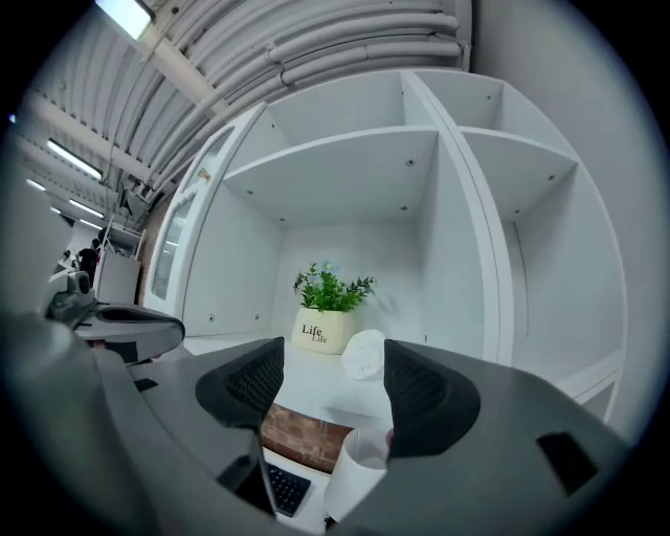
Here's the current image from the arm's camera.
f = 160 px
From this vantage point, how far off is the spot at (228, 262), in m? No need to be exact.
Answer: Roughly 0.29 meters from the viewpoint.
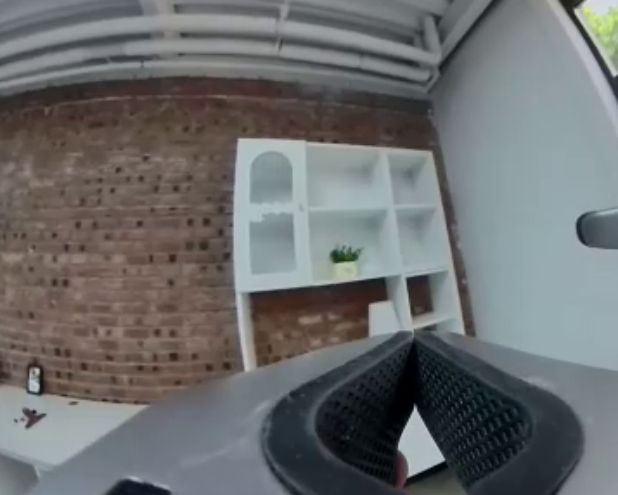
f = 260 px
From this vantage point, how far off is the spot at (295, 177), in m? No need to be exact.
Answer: Roughly 1.16 meters from the viewpoint.
